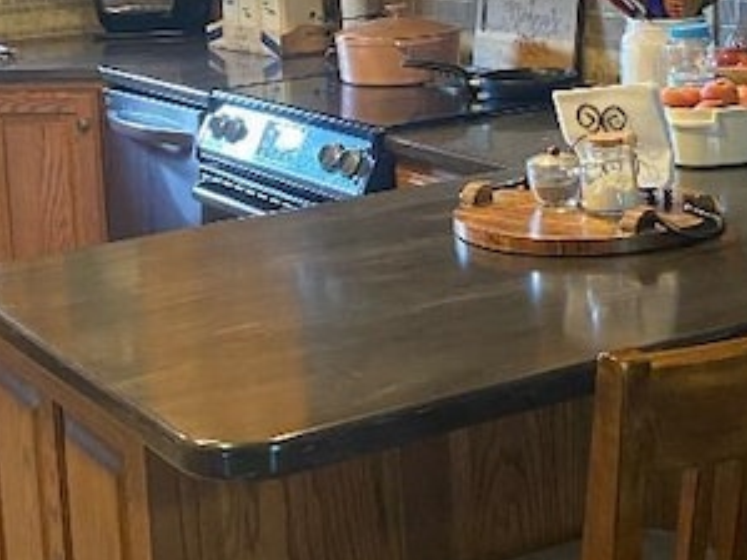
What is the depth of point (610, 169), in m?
2.21
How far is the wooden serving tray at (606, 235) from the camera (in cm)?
211.7
